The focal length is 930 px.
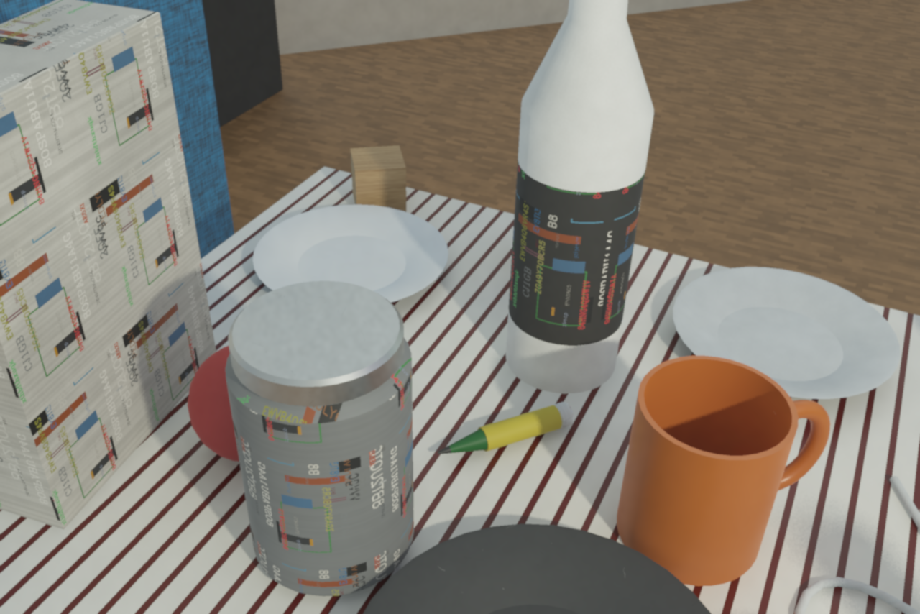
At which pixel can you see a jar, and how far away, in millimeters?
[324,434], 408 millimeters

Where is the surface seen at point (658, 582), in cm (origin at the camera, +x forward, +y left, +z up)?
(46.9, -10.0, -13.9)

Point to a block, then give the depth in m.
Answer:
(379, 177), 0.781 m

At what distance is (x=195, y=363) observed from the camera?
0.608m

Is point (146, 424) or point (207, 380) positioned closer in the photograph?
point (207, 380)

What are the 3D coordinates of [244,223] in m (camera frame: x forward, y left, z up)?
(2.232, 0.519, 0.201)

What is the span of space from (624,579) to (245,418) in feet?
0.686

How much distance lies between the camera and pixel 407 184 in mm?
2409

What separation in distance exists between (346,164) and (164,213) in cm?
198.7

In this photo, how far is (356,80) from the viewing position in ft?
9.747

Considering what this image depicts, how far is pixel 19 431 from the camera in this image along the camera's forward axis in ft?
1.547

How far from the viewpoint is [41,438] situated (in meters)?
0.477

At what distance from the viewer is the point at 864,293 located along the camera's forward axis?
2.041 metres

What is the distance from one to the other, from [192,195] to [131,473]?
0.424 m

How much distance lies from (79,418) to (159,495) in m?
0.066

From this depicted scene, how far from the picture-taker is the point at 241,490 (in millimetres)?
538

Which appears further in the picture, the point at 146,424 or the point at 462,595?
the point at 146,424

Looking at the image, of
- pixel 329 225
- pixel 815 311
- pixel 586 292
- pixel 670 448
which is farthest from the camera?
pixel 329 225

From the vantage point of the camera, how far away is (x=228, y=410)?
1.690ft
